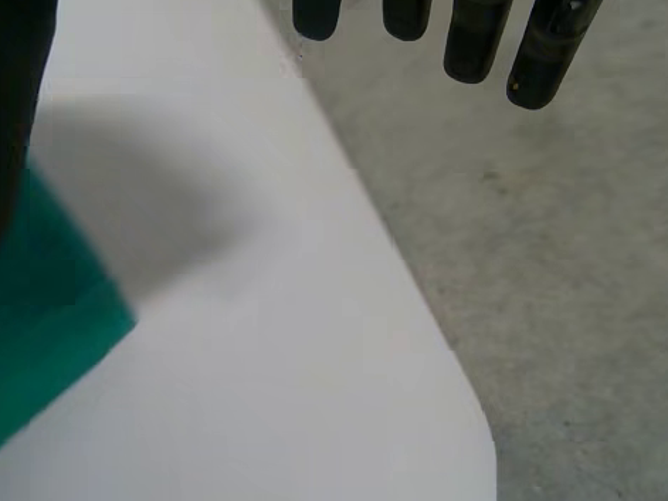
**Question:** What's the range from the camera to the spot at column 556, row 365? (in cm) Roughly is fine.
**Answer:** approximately 55 centimetres

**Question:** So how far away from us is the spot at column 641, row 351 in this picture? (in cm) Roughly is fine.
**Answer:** approximately 53 centimetres

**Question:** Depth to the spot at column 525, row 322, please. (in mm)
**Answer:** approximately 546 millimetres

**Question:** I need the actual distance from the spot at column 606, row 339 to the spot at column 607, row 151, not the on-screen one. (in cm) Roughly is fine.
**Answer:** approximately 18 centimetres

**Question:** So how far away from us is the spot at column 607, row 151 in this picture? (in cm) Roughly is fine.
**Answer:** approximately 48 centimetres

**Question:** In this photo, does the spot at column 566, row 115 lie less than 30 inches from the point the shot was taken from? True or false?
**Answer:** true

